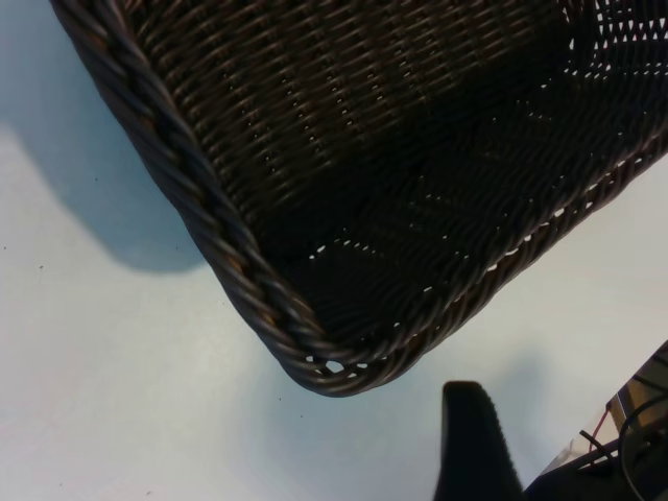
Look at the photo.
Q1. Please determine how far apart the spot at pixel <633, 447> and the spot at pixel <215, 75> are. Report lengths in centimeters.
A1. That's roughly 37.7 centimeters.

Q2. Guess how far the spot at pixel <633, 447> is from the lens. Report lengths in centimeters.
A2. Roughly 37.4 centimeters from the viewpoint.

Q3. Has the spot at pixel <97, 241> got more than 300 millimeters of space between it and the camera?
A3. nope

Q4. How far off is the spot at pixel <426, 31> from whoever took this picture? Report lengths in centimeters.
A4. Around 17.7 centimeters.

